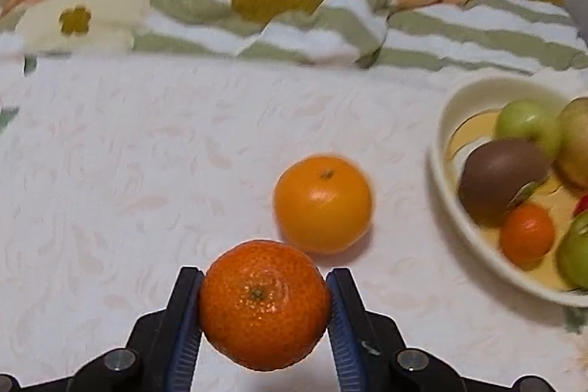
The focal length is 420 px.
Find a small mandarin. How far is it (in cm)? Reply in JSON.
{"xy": [526, 233], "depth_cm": 21.4}
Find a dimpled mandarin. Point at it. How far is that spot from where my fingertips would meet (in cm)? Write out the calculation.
Where the fingertips would meet: pixel (265, 291), depth: about 12.9 cm
Dimpled mandarin: pixel (263, 305), depth: about 9.9 cm
Ahead = object depth - fingertip depth = 9.9 - 12.9 = -3.0 cm
Right of the fingertips: about -0.1 cm
Down from the fingertips: about -0.5 cm
Distance = sqrt(ahead^2 + right^2 + down^2) = sqrt((-3.0)^2 + (-0.1)^2 + (-0.5)^2) = 3.0 cm
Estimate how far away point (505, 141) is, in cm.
22.7
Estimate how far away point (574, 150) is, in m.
0.237
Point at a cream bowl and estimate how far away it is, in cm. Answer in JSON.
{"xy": [439, 144], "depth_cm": 25.7}
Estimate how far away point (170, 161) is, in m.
0.291
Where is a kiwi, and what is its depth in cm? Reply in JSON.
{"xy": [500, 179], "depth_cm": 22.1}
